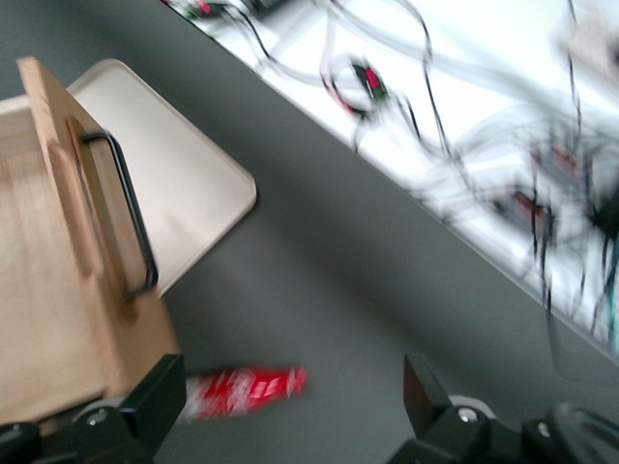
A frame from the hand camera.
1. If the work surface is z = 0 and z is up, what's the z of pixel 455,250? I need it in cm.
0.0
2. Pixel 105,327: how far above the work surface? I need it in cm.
35.7
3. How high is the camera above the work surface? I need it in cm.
58.9
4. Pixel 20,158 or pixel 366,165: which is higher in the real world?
pixel 20,158
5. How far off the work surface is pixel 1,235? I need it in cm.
23.8
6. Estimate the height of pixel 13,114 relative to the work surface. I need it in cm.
28.5
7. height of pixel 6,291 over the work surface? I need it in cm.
23.9
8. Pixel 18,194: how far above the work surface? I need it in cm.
23.7
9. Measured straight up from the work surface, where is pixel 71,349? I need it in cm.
25.1
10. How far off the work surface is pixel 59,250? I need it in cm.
24.1
